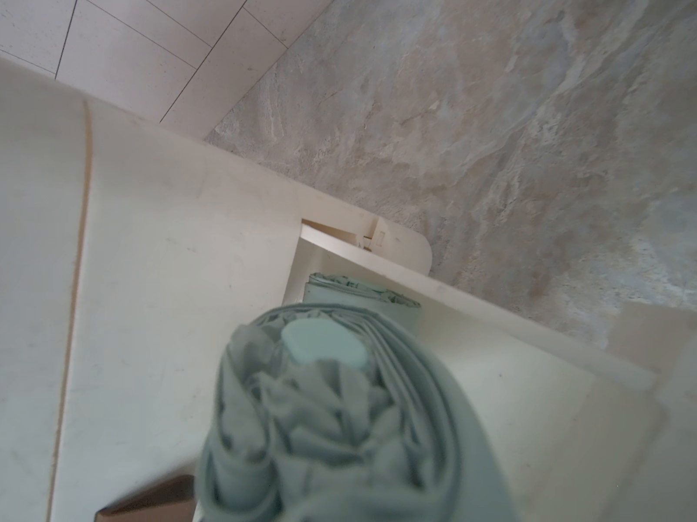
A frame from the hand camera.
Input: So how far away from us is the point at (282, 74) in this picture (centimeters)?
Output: 37.0
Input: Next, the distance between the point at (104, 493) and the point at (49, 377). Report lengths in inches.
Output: 2.0
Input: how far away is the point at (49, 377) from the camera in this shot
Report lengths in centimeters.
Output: 7.1
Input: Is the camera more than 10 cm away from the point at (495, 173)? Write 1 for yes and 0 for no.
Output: 1
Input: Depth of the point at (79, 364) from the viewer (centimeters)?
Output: 7.6
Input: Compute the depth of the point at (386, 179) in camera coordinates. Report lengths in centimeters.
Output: 28.3
